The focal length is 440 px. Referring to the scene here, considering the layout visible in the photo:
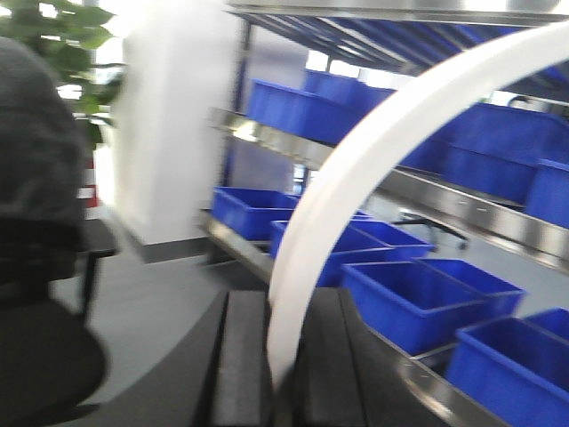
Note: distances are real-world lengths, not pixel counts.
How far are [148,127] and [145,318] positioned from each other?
930 millimetres

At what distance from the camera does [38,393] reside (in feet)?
3.375

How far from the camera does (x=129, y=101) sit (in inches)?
96.05

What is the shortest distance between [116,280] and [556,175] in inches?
79.84

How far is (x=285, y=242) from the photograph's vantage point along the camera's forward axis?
9.7 cm

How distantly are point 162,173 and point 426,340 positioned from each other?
1519mm

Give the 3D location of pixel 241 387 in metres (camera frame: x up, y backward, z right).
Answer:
(-0.034, -0.078, -0.006)

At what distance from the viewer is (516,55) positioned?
0.086 metres

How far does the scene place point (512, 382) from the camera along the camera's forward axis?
3.365ft

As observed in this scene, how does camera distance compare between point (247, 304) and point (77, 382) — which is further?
point (77, 382)

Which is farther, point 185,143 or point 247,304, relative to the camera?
point 185,143

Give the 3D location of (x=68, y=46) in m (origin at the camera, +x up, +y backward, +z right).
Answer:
(0.675, -2.049, -0.942)

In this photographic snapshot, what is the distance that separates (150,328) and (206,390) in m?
2.083

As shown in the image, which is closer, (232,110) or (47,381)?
(47,381)

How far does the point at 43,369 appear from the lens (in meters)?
1.107

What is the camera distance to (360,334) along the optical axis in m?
0.091

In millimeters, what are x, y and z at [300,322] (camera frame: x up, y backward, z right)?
(-26, -90, 5)

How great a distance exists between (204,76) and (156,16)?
0.355 m

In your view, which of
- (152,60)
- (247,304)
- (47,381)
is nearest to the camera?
(247,304)

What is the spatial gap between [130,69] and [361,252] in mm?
1591

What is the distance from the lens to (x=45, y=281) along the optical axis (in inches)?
53.72

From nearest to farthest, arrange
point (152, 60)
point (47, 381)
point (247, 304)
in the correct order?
point (247, 304) < point (47, 381) < point (152, 60)

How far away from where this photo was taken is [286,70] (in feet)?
8.119
